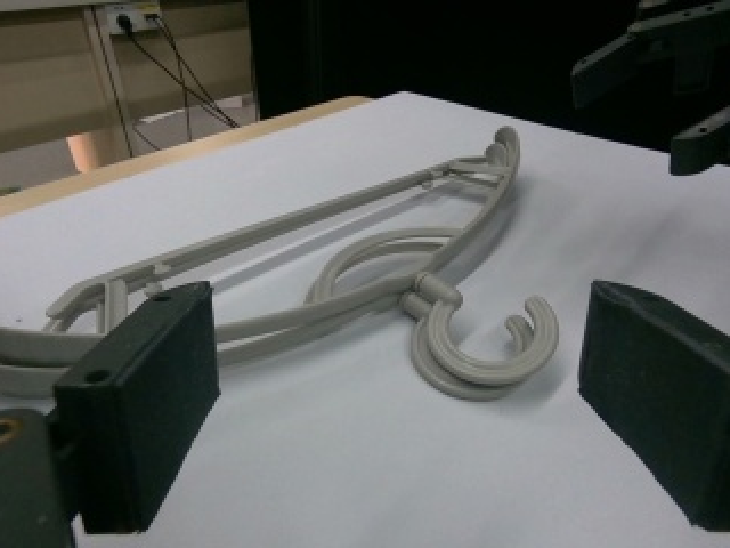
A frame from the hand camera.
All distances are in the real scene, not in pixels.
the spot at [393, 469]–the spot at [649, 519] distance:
10.2 centimeters
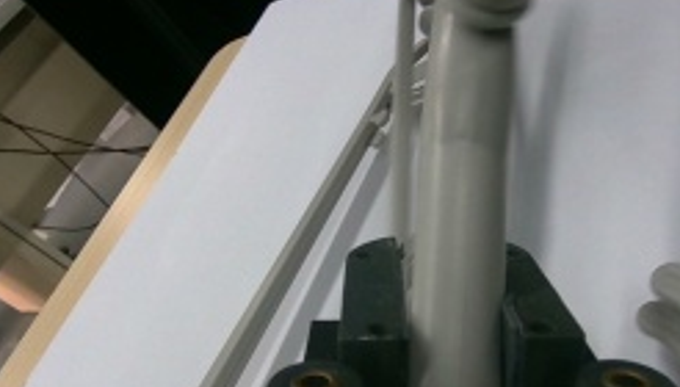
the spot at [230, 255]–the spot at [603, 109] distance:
21.0 centimeters
